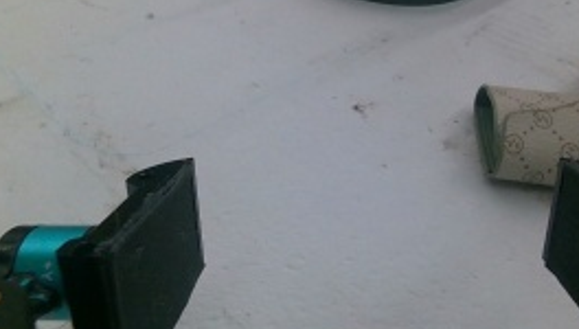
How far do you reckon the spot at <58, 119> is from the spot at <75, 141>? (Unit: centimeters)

about 2.0 cm

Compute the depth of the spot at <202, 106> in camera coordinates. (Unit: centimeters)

about 24.9 cm

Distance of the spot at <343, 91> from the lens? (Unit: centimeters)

about 26.1 cm

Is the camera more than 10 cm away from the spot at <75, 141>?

yes

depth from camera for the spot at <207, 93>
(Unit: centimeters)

about 25.7 cm

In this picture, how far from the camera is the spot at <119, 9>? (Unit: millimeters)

about 322 mm

